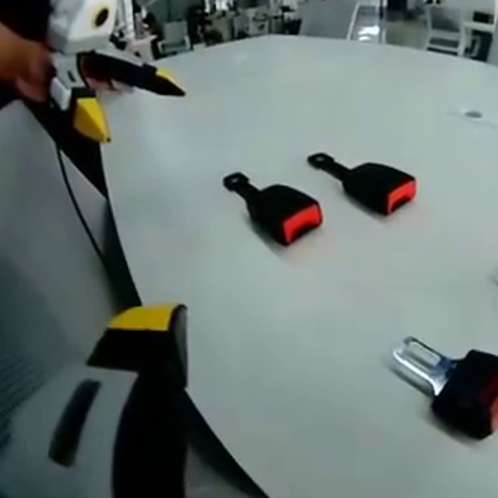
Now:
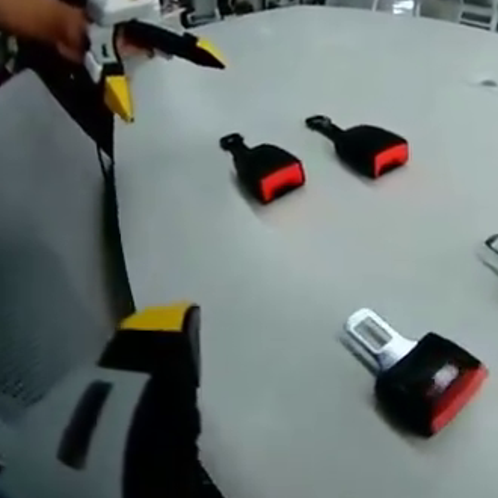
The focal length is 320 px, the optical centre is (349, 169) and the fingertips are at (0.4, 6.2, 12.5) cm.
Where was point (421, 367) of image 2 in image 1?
[472, 380]
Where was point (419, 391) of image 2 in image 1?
[476, 399]
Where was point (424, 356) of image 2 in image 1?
[473, 371]
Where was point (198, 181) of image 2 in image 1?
[209, 223]
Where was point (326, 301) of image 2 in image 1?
[364, 333]
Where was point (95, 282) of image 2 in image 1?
[103, 316]
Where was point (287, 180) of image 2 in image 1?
[306, 221]
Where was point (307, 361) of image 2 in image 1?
[353, 388]
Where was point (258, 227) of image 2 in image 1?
[284, 268]
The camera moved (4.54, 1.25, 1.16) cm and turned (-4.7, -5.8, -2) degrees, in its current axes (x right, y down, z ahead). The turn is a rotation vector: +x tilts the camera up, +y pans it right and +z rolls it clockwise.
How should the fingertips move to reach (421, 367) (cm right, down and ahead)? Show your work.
Match in image 1: (472, 380)
Lens distortion: too large to triangulate
Estimated depth ≈ 13.7 cm
Right of the camera ≈ 3.7 cm
Down from the camera ≈ 10.1 cm
From the fingertips = (right, down, depth) − fingertips = (3.7, 10.1, 13.7) − (0.4, 6.2, 12.5) = (3.3, 3.9, 1.2) cm
Would the fingertips close on that exact spot? no
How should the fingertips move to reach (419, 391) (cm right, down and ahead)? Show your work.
Match in image 1: (476, 399)
Lens distortion: too large to triangulate
Estimated depth ≈ 12.5 cm
Right of the camera ≈ 3.4 cm
Down from the camera ≈ 10.8 cm
From the fingertips = (right, down, depth) − fingertips = (3.4, 10.8, 12.5) − (0.4, 6.2, 12.5) = (3.0, 4.6, 0.0) cm
Would the fingertips close on that exact spot? no
